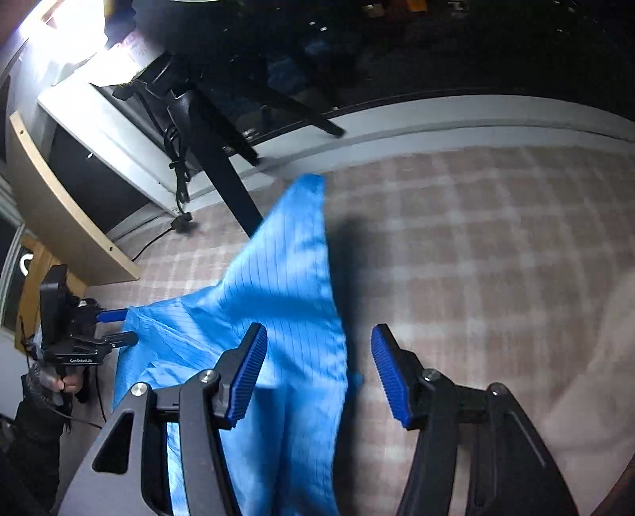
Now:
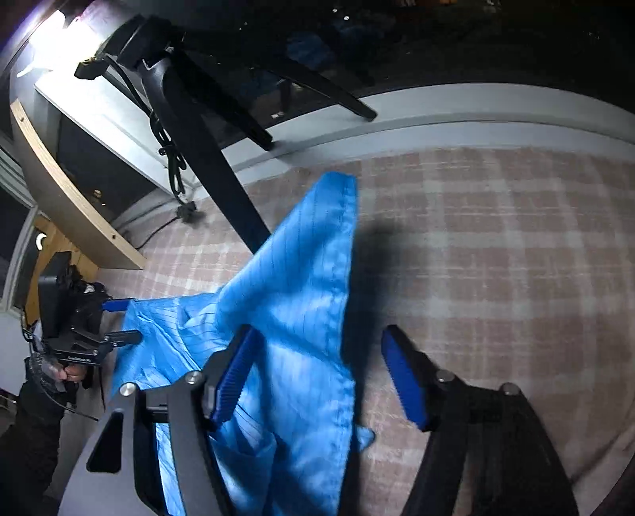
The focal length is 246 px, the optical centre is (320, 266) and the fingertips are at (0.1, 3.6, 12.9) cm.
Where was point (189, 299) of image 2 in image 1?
[191, 295]
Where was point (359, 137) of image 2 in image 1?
[331, 151]
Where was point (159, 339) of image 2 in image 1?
[163, 334]
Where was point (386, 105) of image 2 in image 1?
[352, 123]
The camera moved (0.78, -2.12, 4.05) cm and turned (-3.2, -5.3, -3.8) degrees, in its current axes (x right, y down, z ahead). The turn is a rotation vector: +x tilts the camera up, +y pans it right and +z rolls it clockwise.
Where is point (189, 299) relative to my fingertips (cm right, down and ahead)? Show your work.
Same point in image 1: (191, 295)
Lens distortion: significant, but it mostly cancels in the depth
With the camera's turn undone = (191, 295) rotated by (3.2, 5.3, 3.8) degrees = (218, 273)
Disparity in x = 218 - 189 = 29 px
Pixels from centre = 218 - 320 = -102 px
Depth = (focal length · move right - pixels from centre · move ahead) / disparity = (246 · 0.78 - (-102) · 4.05) / 29 = (191.88 - (-413.1)) / 29 = 604.98 / 29 = 20.9 cm
Right of the camera ≈ -12.5 cm
Down from the camera ≈ 3.2 cm
Offset = (right, down, depth) - fingertips = (-12.5, 3.2, 20.9) - (0.1, 3.6, 12.9) = (-12.6, -0.4, 8.0) cm
Between the fingers? no
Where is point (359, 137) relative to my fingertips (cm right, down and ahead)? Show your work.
Same point in image 1: (331, 151)
Lens distortion: too large to triangulate
Estimated depth ≈ 18.8 cm
Right of the camera ≈ 3.3 cm
Down from the camera ≈ -11.1 cm
Offset = (right, down, depth) - fingertips = (3.3, -11.1, 18.8) - (0.1, 3.6, 12.9) = (3.2, -14.7, 5.9) cm
Between the fingers? no
